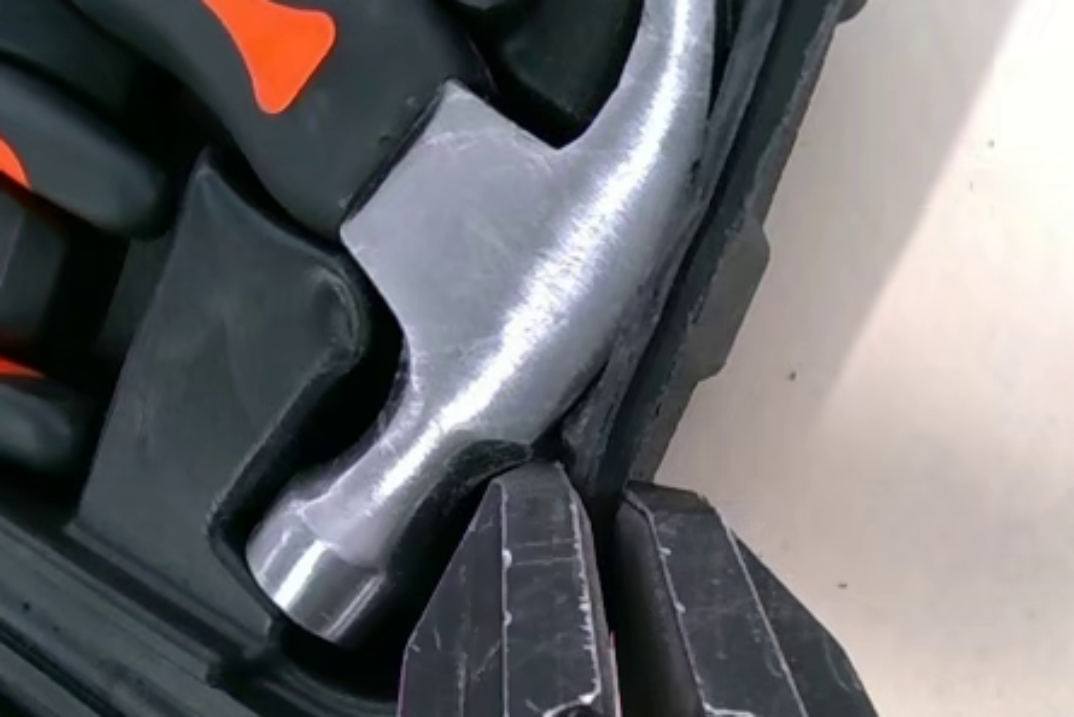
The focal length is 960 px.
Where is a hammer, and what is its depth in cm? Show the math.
Location: (486, 310)
Endpoints: (389, 176), (614, 343)
Size in the image = √((614 - 389)² + (343 - 176)²) = 280 px
True size ≈ 3.0 cm
Distance = focal length × true size / size in the image = 960 × 3.0 / 280 = 10.3 cm
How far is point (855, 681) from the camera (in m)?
0.07
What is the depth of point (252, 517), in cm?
11.8
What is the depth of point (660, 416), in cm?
10.4
